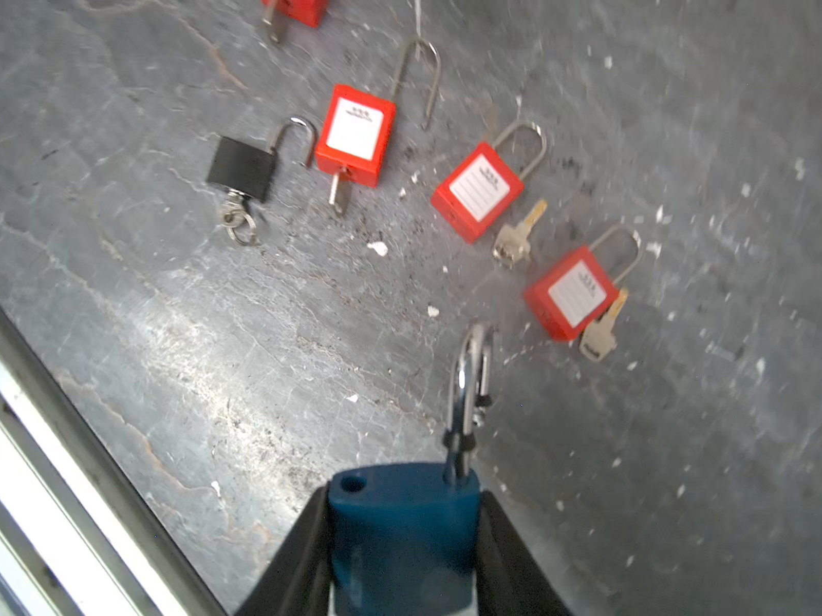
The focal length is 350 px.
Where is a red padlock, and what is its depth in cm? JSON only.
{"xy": [474, 195], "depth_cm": 21.4}
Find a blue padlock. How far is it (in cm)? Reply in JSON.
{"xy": [402, 509], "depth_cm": 8.0}
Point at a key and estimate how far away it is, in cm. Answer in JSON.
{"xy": [512, 247], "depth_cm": 23.2}
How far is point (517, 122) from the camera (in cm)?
24.4
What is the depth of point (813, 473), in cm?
25.0
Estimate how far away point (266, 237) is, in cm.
21.7
